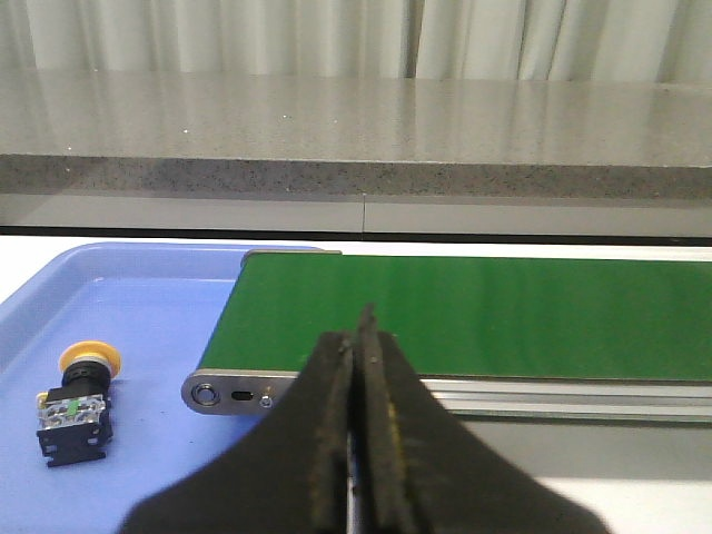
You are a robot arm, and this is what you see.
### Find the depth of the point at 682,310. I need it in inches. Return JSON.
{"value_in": 14.5}

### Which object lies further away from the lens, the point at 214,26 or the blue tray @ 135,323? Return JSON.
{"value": "point at 214,26"}

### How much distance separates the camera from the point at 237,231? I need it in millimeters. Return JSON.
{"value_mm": 633}

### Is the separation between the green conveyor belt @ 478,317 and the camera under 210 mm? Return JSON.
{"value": false}

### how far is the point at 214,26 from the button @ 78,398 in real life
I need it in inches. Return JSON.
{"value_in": 36.6}

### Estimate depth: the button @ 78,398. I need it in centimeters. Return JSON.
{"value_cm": 33.3}

